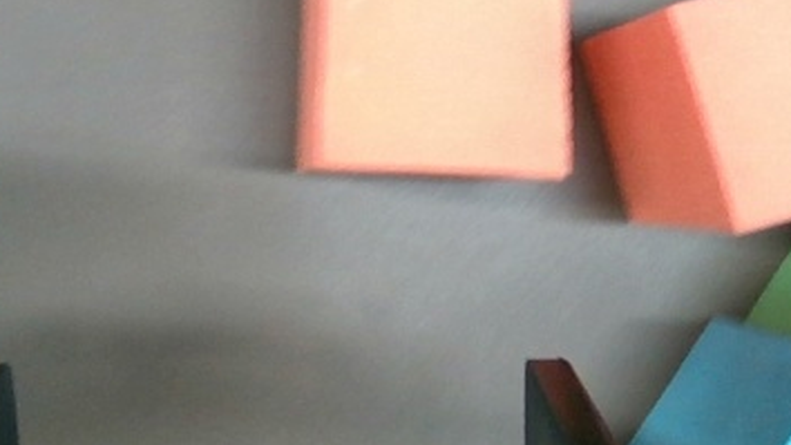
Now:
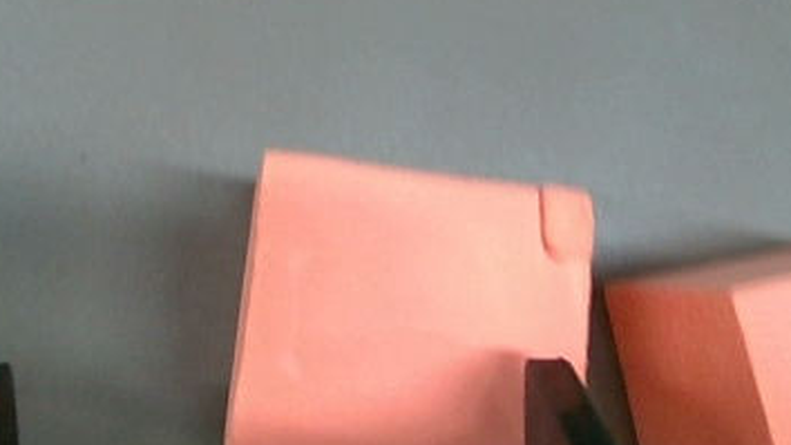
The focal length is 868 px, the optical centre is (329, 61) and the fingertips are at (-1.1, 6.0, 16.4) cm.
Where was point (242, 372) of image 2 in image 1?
[320, 79]
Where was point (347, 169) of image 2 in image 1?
out of view
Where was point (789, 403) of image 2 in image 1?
[719, 85]
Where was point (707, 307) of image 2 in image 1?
[656, 27]
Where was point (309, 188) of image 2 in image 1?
out of view
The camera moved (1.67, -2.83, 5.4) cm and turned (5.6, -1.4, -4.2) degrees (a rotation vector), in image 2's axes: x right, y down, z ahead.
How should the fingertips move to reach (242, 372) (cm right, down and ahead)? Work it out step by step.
In image 1: (320, 79)
Lens distortion: small
With the camera's turn undone = (320, 79) rotated by (-5.6, 1.4, 4.2) degrees = (337, 164)
Disparity in y = 164 - 372 = -208 px
Pixels from centre = 164 - 61 = 103 px
Depth = (focal length * move down - pixels from centre * move ahead) / disparity = (868 * (-2.83) - 103 * 5.4) / (-208) = (-2456.44 - 556.2) / (-208) = -3012.64 / (-208) = 14.5 cm
Right of the camera = (x - centre x) * depth / focal length = (242 - 329) * 14.5 / 868 = -1.5 cm
Down from the camera = (y - centre y) * depth / focal length = (372 - 61) * 14.5 / 868 = 5.2 cm
Offset = (right, down, depth) - fingertips = (-1.5, 5.2, 14.5) - (-1.1, 6.0, 16.4) = (-0.4, -0.8, -1.9) cm
If I closed now, would that point be between the fingertips? yes
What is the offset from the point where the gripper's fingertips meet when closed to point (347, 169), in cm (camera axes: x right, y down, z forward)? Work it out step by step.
In image 1: out of view, so can't triangulate
Depth: about 15.6 cm
Right of the camera = (x - centre x) * depth / focal length = (347 - 329) * 15.6 / 868 = 0.3 cm
Down from the camera = (y - centre y) * depth / focal length = (169 - 61) * 15.6 / 868 = 1.9 cm
Offset = (right, down, depth) - fingertips = (0.3, 1.9, 15.6) - (-1.1, 6.0, 16.4) = (1.4, -4.1, -0.8) cm
If I closed now, would that point be between the fingertips? no
